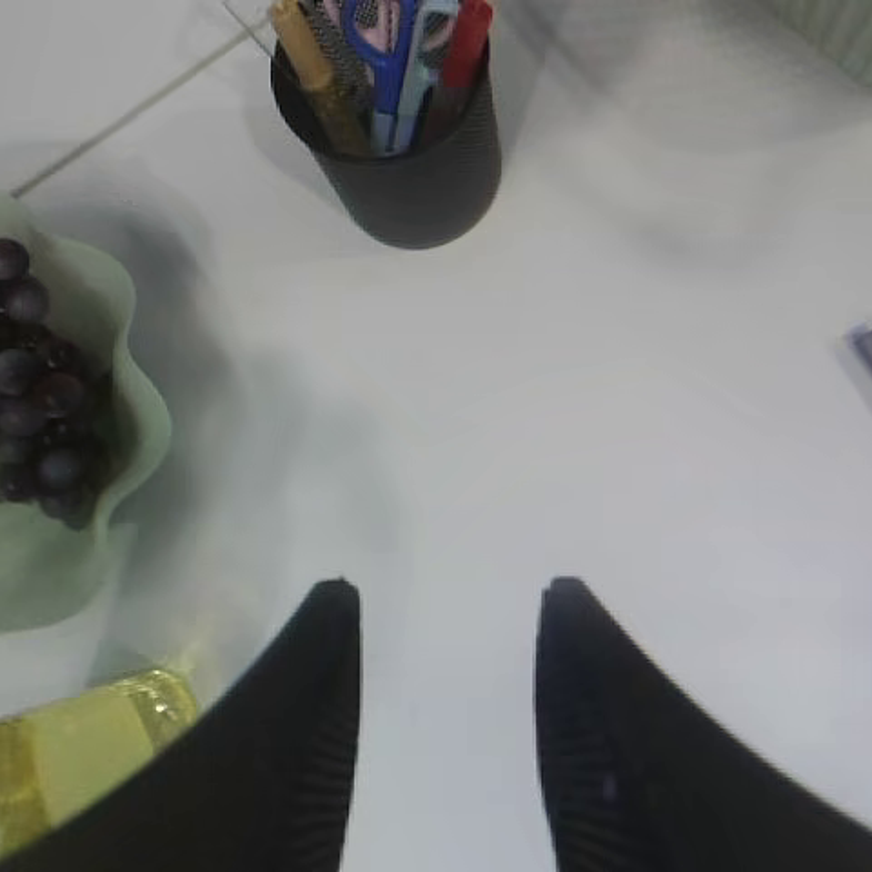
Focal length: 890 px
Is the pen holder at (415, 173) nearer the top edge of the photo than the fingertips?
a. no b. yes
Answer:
b
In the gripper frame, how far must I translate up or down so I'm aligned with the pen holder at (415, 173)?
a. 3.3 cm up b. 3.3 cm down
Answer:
a
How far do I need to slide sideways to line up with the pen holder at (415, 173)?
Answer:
1.0 cm left
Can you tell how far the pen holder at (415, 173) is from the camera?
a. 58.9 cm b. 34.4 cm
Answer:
b
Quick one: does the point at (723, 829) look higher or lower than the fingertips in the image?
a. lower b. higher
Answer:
a
